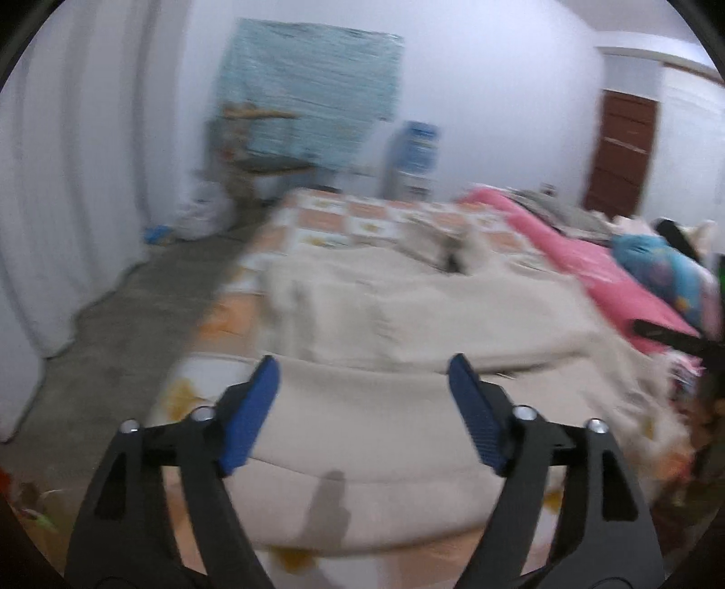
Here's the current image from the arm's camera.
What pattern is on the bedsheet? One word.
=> checkered
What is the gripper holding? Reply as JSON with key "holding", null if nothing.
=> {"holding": null}
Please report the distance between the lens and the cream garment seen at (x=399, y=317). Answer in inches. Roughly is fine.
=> Approx. 11in.
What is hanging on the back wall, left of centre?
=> a light blue patterned cloth
